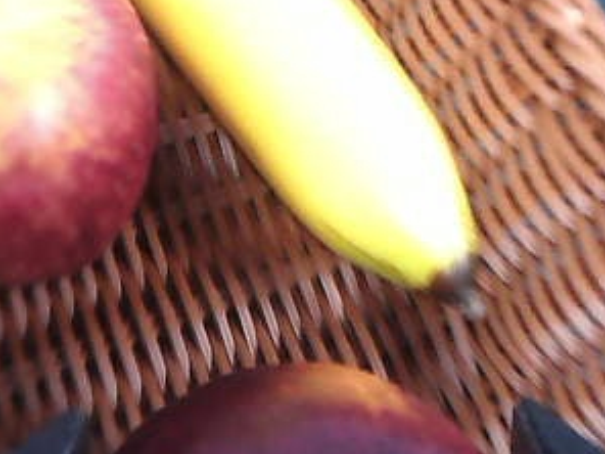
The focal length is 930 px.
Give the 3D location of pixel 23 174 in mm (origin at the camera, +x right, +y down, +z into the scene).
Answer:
(-46, -9, 152)

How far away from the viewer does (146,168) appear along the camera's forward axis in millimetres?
180

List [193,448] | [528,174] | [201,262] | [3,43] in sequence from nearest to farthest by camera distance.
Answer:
1. [193,448]
2. [3,43]
3. [528,174]
4. [201,262]

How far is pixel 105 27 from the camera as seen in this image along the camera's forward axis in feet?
0.533

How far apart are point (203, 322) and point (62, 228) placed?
52 millimetres

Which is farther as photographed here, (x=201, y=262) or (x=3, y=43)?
(x=201, y=262)

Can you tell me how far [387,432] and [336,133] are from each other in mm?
83

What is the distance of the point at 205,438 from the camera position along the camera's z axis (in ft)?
0.358

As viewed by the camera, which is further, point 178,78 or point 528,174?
point 178,78

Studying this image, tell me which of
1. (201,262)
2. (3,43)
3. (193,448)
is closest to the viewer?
(193,448)

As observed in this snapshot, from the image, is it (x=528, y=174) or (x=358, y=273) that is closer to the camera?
(x=528, y=174)

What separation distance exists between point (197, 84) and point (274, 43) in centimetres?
2.1

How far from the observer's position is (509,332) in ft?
0.660

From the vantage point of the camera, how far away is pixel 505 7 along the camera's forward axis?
7.44 inches

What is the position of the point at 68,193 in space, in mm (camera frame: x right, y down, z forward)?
(-40, -6, 159)

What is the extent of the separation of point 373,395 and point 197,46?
0.099m

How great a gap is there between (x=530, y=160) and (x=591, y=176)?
0.015 metres

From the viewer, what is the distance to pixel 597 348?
0.182 meters

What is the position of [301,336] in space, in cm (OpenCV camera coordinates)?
(0.0, 2.4, 20.7)

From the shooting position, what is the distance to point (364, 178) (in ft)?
0.583

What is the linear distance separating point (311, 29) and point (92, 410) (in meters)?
0.091

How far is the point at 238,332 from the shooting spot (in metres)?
0.207

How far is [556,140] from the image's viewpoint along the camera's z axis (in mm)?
182
